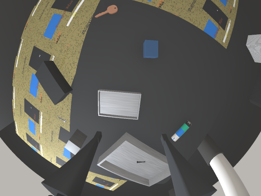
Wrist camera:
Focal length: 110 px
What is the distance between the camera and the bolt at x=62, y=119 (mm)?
264 mm
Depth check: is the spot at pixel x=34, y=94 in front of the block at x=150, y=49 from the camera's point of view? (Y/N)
N
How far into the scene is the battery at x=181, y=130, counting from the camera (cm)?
25.4 cm
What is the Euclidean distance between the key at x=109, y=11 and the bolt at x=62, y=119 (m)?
0.308 m
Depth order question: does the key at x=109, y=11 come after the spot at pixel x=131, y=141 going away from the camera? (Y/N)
N
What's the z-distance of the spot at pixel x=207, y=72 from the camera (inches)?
8.7 in
